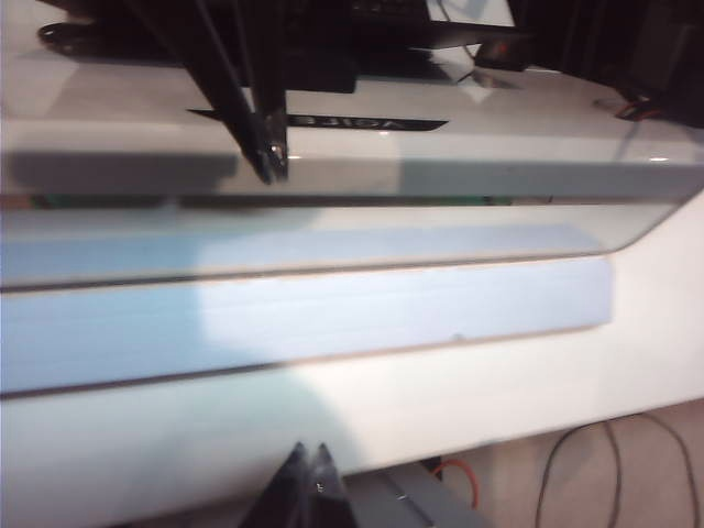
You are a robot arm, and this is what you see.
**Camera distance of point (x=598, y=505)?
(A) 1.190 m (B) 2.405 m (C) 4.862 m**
A

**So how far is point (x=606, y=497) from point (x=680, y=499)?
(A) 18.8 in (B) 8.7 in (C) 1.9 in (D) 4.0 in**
B

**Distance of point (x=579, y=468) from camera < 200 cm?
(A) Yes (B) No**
A

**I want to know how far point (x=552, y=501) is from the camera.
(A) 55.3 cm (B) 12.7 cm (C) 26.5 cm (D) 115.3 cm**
D

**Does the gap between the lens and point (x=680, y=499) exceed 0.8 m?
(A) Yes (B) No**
A

